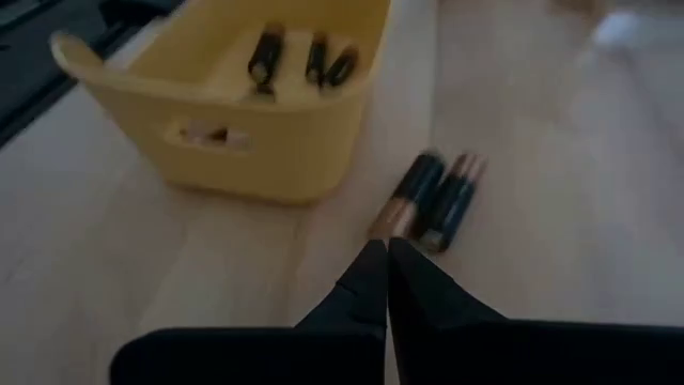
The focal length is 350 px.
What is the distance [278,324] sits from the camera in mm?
116

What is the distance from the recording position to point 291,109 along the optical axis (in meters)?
0.097

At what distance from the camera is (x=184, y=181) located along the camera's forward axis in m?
0.144

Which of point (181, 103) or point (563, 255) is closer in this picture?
point (181, 103)

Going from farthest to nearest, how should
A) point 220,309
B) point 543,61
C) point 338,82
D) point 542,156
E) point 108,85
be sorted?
point 543,61 > point 338,82 > point 542,156 > point 220,309 > point 108,85

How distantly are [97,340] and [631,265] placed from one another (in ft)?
0.638

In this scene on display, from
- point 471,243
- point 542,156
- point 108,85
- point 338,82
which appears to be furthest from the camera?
point 338,82

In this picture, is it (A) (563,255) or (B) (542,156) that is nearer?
(A) (563,255)

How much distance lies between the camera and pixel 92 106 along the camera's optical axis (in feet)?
0.593

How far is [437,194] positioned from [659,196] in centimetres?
10.9

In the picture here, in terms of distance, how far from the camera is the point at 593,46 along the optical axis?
0.246 meters

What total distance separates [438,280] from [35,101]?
0.221 m

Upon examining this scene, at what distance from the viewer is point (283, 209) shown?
145 mm

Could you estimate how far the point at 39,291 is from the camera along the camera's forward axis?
4.67 inches

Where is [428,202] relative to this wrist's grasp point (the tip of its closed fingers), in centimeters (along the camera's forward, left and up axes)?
(3.0, -2.3, 1.5)

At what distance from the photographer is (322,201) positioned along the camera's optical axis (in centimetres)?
14.9

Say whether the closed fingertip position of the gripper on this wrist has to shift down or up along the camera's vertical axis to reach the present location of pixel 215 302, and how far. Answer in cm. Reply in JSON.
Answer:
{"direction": "down", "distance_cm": 1.9}

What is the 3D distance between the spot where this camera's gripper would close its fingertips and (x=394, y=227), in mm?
24

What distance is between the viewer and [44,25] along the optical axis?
229 mm

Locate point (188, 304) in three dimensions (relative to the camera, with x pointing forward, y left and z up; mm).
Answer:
(118, 54, -38)

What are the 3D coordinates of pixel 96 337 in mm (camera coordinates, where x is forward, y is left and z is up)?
(110, 80, -46)

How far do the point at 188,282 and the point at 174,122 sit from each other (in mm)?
56

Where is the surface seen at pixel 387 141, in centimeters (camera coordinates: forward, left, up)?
(17.4, -2.1, 2.6)

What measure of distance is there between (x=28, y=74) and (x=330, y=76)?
170mm

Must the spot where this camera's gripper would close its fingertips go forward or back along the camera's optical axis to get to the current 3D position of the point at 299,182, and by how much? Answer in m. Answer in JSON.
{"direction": "forward", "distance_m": 0.022}

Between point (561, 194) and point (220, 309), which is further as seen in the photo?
point (561, 194)

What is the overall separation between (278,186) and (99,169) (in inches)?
3.39
